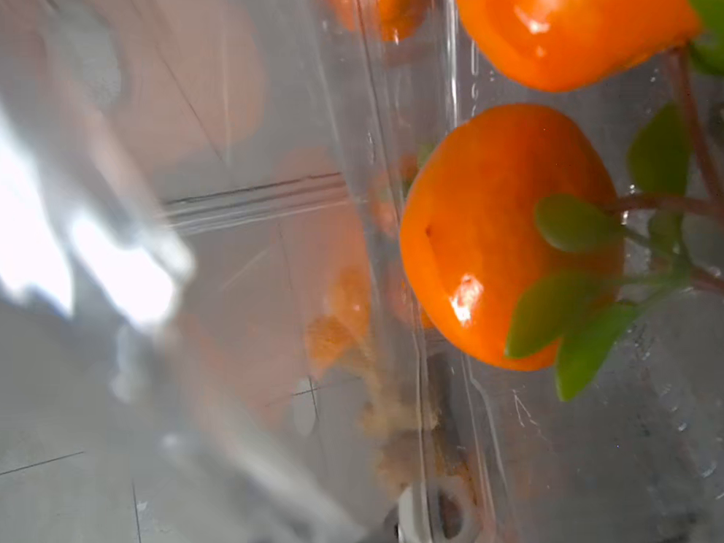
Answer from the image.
How far does the camera sit from the surface at (144,449)? Round it. 73 centimetres.
How far does the surface at (495,47) sit from the surface at (183,496)? Round it. 75 centimetres.
Of the surface at (471,264) and the surface at (72,529), which sits deeper in the scene? The surface at (72,529).
the depth at the surface at (39,536)? Round it. 71 centimetres.
How far is the surface at (471,264) away from the surface at (46,422)? Round it. 80 centimetres.
